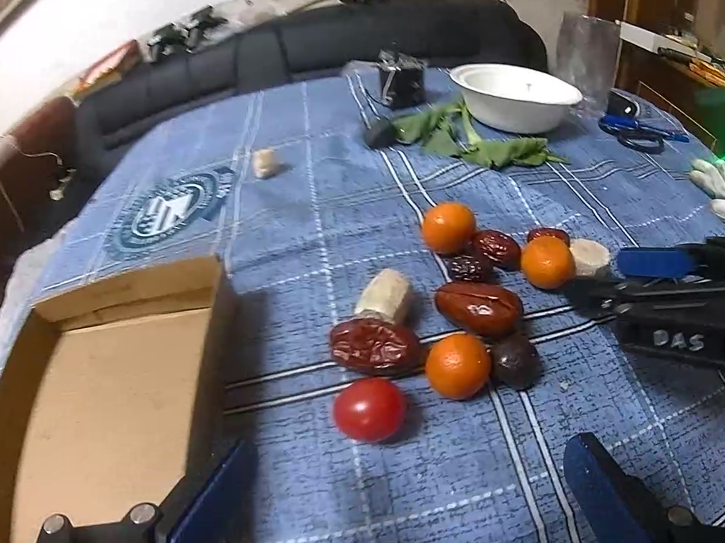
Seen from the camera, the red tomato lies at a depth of 14.8 cm.
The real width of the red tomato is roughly 3.1 cm.
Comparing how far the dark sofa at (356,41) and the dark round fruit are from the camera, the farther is the dark sofa.
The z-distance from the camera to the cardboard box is 17.6 cm.
